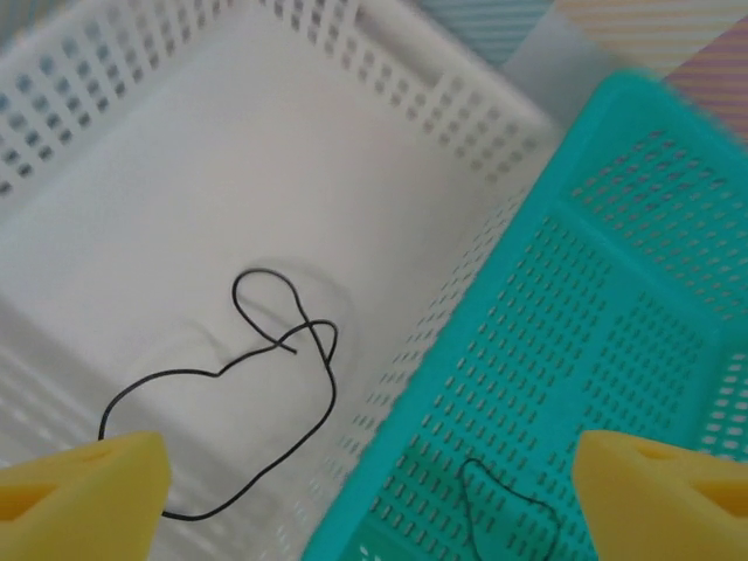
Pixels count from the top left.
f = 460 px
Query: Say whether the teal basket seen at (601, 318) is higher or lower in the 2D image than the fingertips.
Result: In the 2D image, the teal basket seen at (601, 318) appears higher than the fingertips.
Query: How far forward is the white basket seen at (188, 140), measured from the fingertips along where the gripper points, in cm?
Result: 24.0cm ahead.
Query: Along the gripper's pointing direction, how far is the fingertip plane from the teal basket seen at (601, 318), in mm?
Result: Still 231mm.
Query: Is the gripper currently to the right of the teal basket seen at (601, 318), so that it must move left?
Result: No
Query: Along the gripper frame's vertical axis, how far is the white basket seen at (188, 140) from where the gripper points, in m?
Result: Shift 0.024m up.
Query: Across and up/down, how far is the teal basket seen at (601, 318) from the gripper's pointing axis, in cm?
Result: Shift 17.7cm to the right and 10.4cm down.
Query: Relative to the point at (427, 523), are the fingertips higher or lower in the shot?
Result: In the shot, the fingertips appear higher than the point at (427, 523).
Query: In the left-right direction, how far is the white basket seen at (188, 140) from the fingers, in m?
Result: It's 0.117m to the left.
